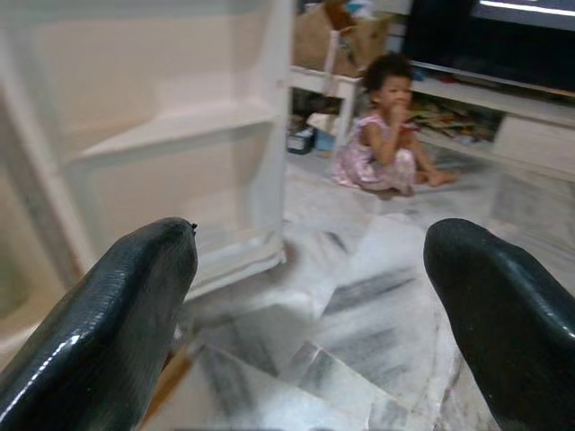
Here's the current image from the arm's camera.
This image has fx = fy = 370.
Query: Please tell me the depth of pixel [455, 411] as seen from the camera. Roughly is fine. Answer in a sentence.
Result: Pixel [455, 411] sits 847 millimetres from the camera.
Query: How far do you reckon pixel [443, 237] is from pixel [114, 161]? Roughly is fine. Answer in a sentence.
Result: The real-world distance between pixel [443, 237] and pixel [114, 161] is approximately 526 millimetres.
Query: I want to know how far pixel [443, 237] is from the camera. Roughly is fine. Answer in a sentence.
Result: The depth at pixel [443, 237] is 93 millimetres.
